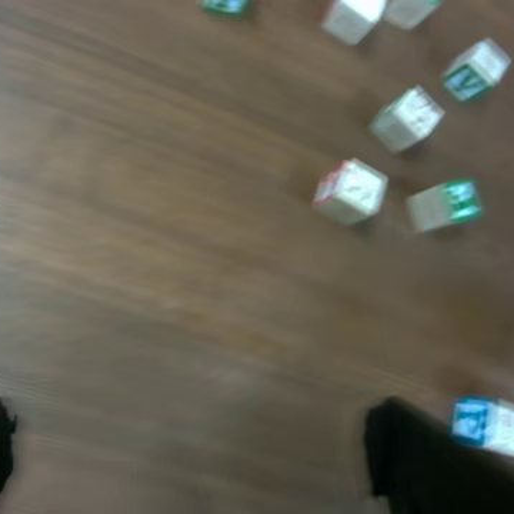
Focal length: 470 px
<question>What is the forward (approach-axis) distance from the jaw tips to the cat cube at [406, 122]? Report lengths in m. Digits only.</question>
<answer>0.277</answer>
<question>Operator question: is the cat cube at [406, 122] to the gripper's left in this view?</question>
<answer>no</answer>
